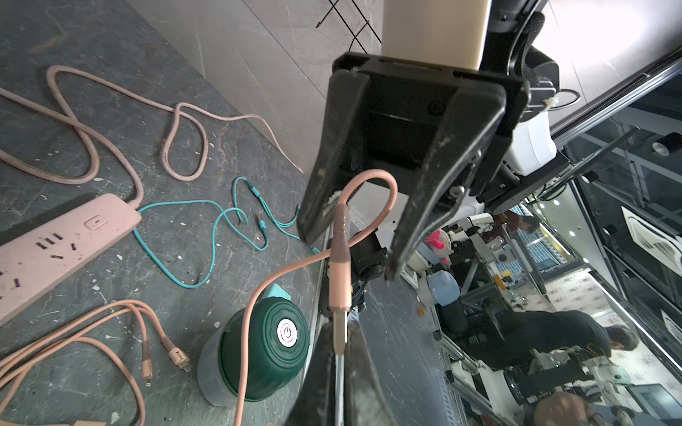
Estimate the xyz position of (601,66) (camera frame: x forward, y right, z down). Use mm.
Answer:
(585, 644, -315)

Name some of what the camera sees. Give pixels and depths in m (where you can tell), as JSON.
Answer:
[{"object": "dark green meat grinder", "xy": [258, 353], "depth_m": 0.224}, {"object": "pink charging cable", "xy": [340, 258]}]

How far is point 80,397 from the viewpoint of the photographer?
20.1 cm

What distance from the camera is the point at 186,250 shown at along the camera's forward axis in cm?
33.2

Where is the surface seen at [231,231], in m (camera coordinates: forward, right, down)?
(0.406, -0.186, 0.045)

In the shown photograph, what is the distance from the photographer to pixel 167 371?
0.25 m

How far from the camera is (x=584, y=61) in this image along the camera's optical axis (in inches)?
22.90

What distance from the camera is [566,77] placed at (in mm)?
602

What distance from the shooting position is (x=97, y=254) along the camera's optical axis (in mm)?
249

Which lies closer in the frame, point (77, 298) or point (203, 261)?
point (77, 298)

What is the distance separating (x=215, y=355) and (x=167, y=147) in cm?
30.3

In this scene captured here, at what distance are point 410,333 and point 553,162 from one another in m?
0.53

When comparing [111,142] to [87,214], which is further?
[111,142]

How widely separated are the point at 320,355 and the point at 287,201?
0.52 metres

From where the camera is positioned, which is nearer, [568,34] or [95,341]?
[95,341]

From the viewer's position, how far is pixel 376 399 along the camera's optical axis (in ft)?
0.20

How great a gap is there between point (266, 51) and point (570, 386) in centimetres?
129.6

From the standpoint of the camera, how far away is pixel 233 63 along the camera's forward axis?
62.7 centimetres
